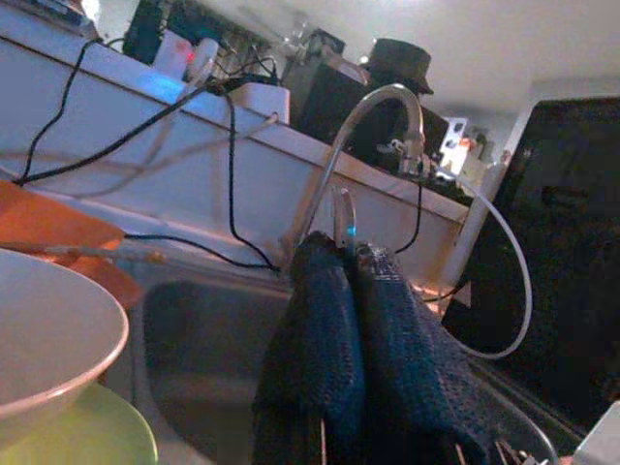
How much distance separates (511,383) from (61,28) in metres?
0.776

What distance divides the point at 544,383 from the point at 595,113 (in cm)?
41.9

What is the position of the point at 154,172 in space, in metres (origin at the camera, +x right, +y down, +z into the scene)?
(-0.234, -0.090, 0.585)

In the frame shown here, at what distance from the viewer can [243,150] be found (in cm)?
62.6

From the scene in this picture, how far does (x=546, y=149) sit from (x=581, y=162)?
63mm

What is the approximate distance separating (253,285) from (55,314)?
15.09 inches

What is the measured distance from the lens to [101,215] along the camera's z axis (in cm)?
55.6

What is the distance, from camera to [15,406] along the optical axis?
136 millimetres

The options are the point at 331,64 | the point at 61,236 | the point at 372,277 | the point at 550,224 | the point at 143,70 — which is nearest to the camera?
the point at 372,277

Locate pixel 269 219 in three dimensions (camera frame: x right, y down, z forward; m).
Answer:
(-0.072, -0.023, 0.677)

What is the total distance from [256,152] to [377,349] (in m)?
0.600

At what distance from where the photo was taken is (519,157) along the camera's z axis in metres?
0.687

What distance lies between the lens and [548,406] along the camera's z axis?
0.547 m

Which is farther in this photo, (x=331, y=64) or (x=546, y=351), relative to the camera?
(x=331, y=64)

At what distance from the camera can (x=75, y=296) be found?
9.38 inches

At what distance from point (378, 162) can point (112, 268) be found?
479 mm

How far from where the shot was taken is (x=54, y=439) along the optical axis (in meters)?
0.212

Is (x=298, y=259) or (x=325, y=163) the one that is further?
(x=325, y=163)

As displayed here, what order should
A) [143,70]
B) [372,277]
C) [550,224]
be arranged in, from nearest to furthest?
[372,277] < [143,70] < [550,224]

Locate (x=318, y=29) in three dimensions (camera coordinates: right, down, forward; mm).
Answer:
(15, -456, 875)

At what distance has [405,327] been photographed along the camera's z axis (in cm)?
6.5

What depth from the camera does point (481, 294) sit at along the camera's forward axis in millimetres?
687

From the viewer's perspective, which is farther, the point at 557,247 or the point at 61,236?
the point at 557,247
